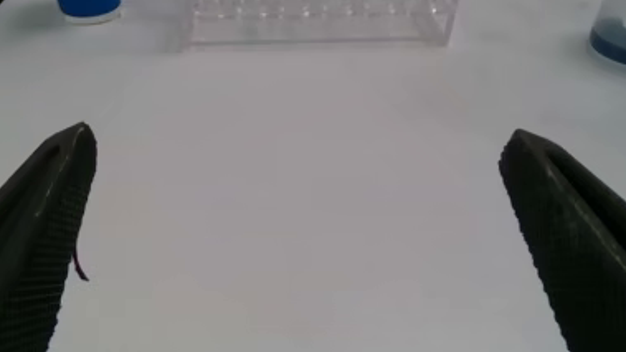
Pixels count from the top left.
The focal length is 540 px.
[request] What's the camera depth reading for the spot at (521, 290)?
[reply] About 28.7 cm.
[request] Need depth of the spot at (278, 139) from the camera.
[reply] About 36.7 cm.
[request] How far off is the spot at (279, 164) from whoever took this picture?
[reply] About 34.8 cm.
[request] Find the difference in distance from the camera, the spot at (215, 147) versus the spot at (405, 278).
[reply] About 6.9 cm.
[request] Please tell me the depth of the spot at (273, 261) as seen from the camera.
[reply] About 28.8 cm.
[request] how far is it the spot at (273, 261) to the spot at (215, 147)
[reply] About 10.4 cm.
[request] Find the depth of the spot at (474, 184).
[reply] About 34.5 cm.
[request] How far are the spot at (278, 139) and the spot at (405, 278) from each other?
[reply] About 13.3 cm.
